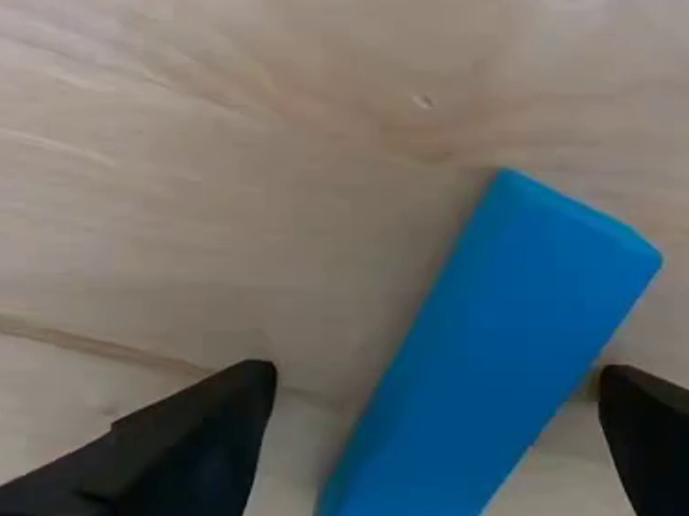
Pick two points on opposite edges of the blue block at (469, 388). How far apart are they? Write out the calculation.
True size ≈ 2.6 cm
Edge pixels: (401, 346), (540, 431)
Size in the image = √((540 − 401)² + (431 − 346)²) = 163 px
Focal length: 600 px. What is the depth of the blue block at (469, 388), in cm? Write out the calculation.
Depth = focal length × true size ÷ size in the image = 600 × 2.6 ÷ 163 = 9.6 cm
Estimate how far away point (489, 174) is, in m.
0.092
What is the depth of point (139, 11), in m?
0.083
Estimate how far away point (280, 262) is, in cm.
9.9
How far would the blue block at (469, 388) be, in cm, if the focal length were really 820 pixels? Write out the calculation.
Depth = focal length × true size ÷ size in the image = 820 × 2.6 ÷ 163 = 13.1 cm
